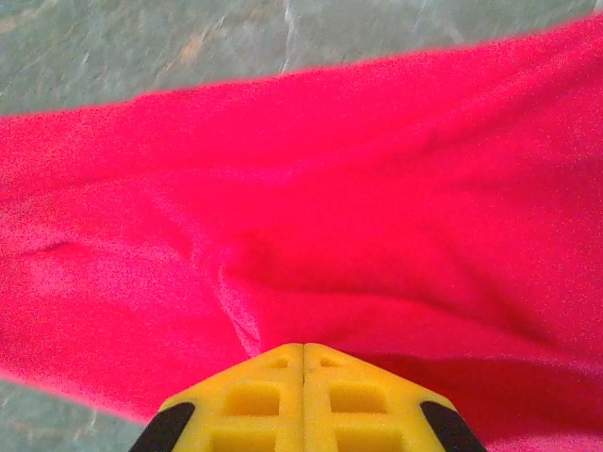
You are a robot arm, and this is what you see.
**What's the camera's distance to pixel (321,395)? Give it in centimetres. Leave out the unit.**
6.5

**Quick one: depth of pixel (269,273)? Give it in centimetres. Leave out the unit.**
16.1

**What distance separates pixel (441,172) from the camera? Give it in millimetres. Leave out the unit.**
150

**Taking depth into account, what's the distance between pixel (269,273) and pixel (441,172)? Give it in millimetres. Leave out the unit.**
83

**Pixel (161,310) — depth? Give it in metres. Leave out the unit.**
0.196

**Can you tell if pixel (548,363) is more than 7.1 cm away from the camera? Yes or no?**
Yes

